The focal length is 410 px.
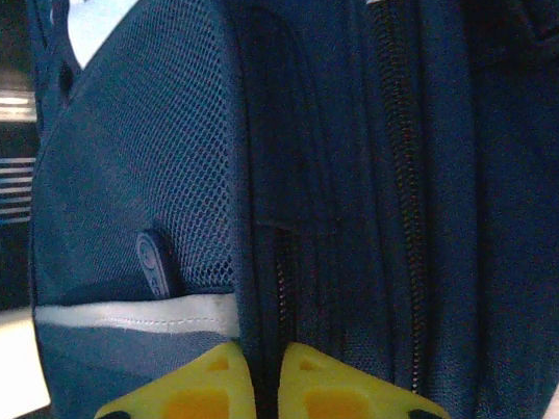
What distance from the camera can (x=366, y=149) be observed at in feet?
0.313

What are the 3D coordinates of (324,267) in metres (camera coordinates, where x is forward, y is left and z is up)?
(0.096, -0.010, -0.014)

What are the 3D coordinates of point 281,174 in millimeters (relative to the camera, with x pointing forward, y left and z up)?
(92, 0, 8)

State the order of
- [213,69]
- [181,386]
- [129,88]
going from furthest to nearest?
[129,88] > [213,69] > [181,386]

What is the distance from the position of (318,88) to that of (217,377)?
0.068 metres

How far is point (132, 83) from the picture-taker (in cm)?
11.7

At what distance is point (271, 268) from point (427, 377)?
5.6cm

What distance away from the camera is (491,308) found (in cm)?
10.4

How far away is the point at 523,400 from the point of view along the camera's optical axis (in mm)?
107

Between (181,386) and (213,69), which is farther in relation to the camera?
(213,69)

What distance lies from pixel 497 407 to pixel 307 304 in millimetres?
61

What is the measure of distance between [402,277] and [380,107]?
41 millimetres

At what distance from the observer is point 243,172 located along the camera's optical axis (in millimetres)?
86

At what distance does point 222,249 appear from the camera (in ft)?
0.299

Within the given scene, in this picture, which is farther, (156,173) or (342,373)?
(156,173)

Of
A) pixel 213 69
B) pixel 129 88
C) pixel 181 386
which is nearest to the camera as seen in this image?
pixel 181 386

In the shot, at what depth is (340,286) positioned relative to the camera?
99 mm

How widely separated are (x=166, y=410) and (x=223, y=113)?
5.9cm

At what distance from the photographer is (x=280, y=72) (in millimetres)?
97

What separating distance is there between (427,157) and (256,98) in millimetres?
42

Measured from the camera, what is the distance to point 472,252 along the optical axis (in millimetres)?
98

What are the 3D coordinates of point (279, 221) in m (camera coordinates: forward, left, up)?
(0.089, 0.000, -0.003)
